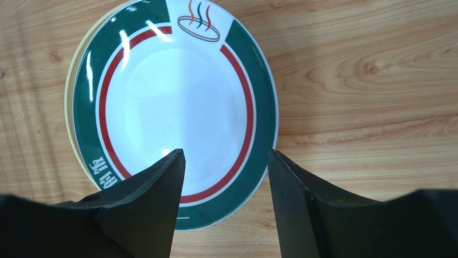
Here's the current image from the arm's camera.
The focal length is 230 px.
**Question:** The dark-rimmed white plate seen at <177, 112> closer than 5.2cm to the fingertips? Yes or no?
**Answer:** No

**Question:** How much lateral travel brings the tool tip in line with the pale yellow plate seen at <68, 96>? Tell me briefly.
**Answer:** Estimate: 15.4cm left.

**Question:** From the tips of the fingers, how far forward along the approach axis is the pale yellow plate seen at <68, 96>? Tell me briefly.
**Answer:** Around 8.4cm to go.

